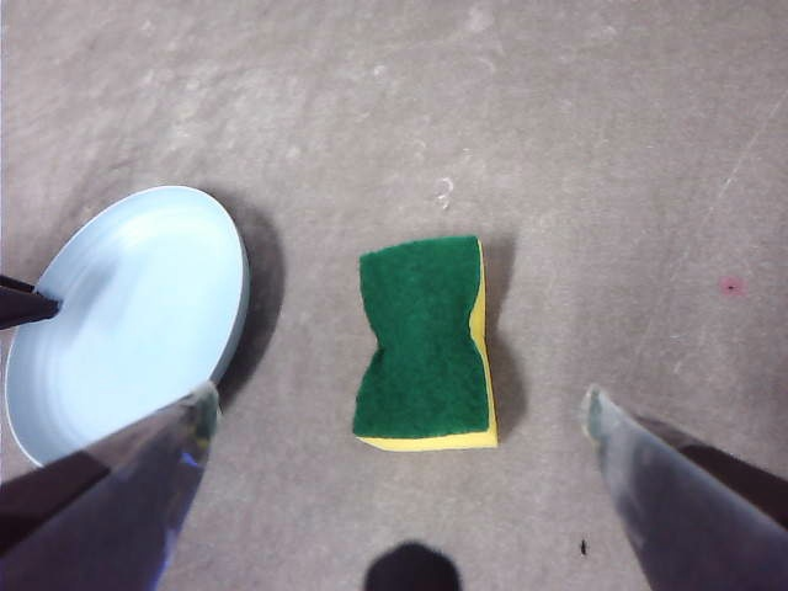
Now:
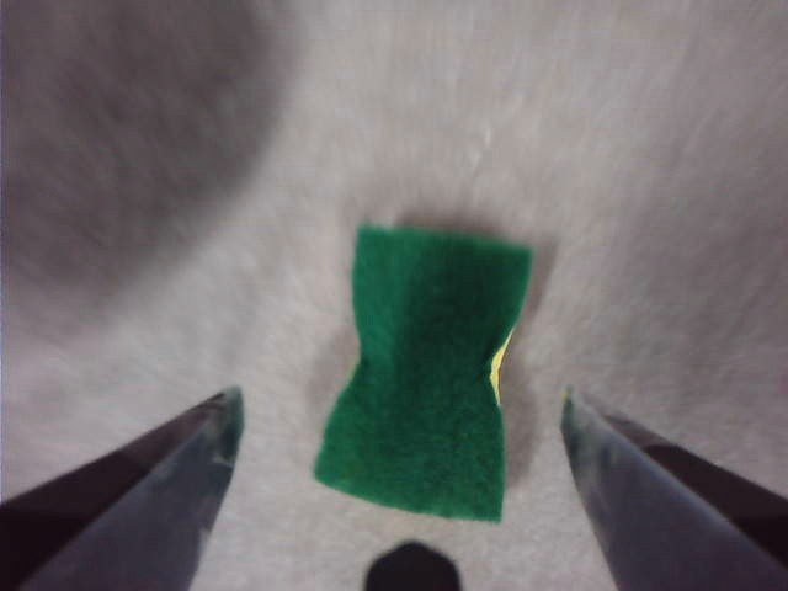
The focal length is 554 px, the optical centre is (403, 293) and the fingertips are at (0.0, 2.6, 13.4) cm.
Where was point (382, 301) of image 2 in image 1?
[380, 299]
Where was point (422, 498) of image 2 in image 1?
[427, 423]
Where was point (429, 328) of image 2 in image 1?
[412, 306]
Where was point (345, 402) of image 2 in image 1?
[367, 374]
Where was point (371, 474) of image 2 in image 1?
[389, 416]
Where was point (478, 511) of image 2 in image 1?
[469, 422]
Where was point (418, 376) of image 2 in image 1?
[411, 340]
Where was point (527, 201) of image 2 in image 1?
[487, 216]
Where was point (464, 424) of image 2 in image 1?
[450, 365]
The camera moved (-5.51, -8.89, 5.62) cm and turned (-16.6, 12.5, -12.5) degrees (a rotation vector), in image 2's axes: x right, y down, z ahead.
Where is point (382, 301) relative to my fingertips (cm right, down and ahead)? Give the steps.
In image 1: (380, 299)
Lens distortion: small
With the camera's turn undone = (380, 299) rotated by (16.6, -12.5, 12.5) degrees = (270, 113)
Disparity in y = 113 - 301 = -188 px
Pixels from centre = 113 - 293 = -180 px
Depth = (focal length × move down - pixels from centre × move ahead) / disparity = (554 × (-8.89) - (-180) × 5.62) / (-188) = (-4925.06 - (-1011.6)) / (-188) = -3913.46 / (-188) = 20.8 cm
Right of the camera = (x - centre x) × depth / focal length = (382 - 403) × 20.8 / 554 = -0.8 cm
Down from the camera = (y - centre y) × depth / focal length = (301 - 293) × 20.8 / 554 = 0.3 cm
Offset = (right, down, depth) - fingertips = (-0.8, 0.3, 20.8) - (0.0, 2.6, 13.4) = (-0.8, -2.3, 7.4) cm
If I closed now, would that point be between the fingertips? no
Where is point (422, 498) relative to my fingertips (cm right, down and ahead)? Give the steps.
In image 1: (427, 423)
Lens distortion: small
With the camera's turn undone = (427, 423) rotated by (16.6, -12.5, 12.5) degrees = (295, 250)
Disparity in y = 250 - 498 = -248 px
Pixels from centre = 250 - 293 = -43 px
Depth = (focal length × move down - pixels from centre × move ahead) / disparity = (554 × (-8.89) - (-43) × 5.62) / (-248) = (-4925.06 - (-241.66)) / (-248) = -4683.4 / (-248) = 18.9 cm
Right of the camera = (x - centre x) × depth / focal length = (422 - 403) × 18.9 / 554 = 0.6 cm
Down from the camera = (y - centre y) × depth / focal length = (498 - 293) × 18.9 / 554 = 7.0 cm
Offset = (right, down, depth) - fingertips = (0.6, 7.0, 18.9) - (0.0, 2.6, 13.4) = (0.6, 4.4, 5.5) cm
If I closed now, would that point be between the fingertips? no
